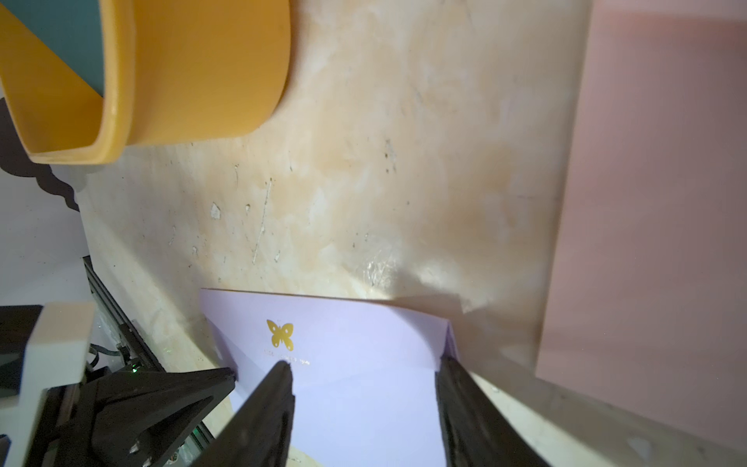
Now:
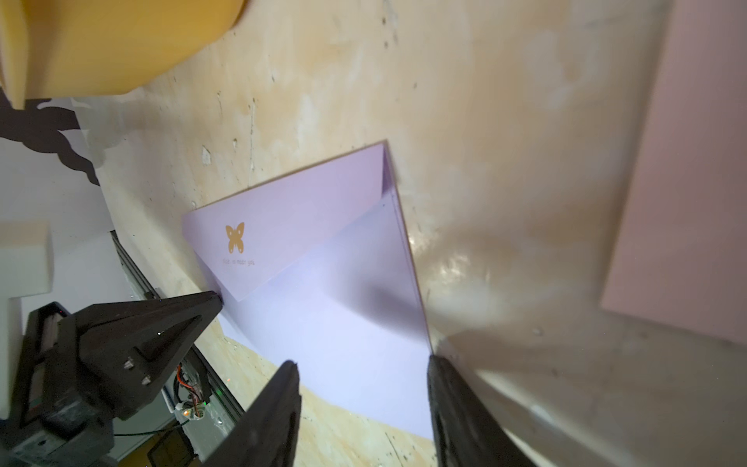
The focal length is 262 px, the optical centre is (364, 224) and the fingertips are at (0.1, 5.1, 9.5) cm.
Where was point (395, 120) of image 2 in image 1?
[391, 222]
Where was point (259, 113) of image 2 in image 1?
[274, 190]
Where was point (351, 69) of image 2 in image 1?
[358, 179]
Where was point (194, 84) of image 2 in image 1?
[212, 152]
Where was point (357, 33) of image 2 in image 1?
[365, 157]
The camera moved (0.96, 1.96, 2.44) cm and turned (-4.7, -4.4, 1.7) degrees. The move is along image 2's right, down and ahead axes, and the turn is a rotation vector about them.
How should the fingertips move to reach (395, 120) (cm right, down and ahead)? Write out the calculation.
Match in image 1: (391, 222)
Lens distortion: small, but non-square pixels can throw off triangulation
Depth by eye ≈ 7.9 cm
Right of the camera ≈ 0.9 cm
Down from the camera ≈ -2.9 cm
From the fingertips = (right, down, depth) - fingertips = (0.9, -2.9, 7.9) - (0.1, 5.1, 9.5) = (0.8, -8.0, -1.6) cm
Between the fingers? no
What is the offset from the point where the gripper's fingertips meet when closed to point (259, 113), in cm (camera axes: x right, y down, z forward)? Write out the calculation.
Match in image 1: (274, 190)
Lens distortion: small, but non-square pixels can throw off triangulation
Depth by eye ≈ 11.9 cm
Right of the camera ≈ -4.8 cm
Down from the camera ≈ -4.7 cm
From the fingertips = (right, down, depth) - fingertips = (-4.8, -4.7, 11.9) - (0.1, 5.1, 9.5) = (-4.9, -9.8, 2.4) cm
Between the fingers? no
